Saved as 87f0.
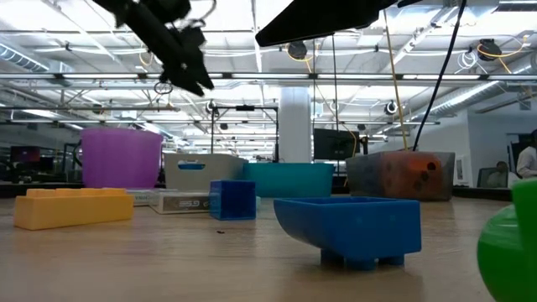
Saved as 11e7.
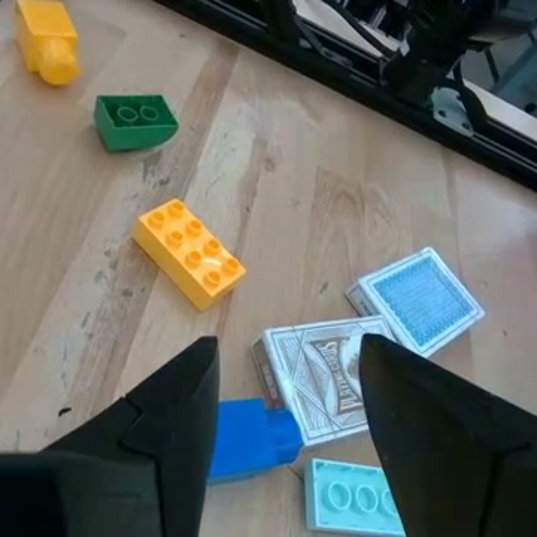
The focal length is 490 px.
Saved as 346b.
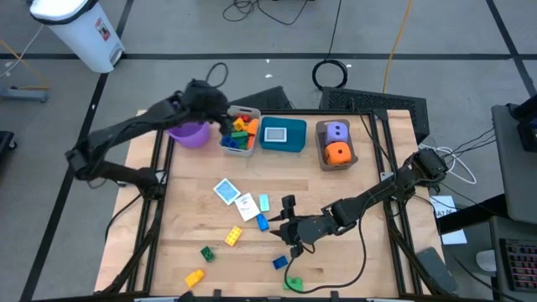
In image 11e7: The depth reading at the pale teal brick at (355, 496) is 24.2 cm.
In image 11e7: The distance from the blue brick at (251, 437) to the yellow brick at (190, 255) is 10.4 cm.
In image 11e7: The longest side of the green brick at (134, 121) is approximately 5.3 cm.
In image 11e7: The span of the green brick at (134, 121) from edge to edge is 3.7 cm.
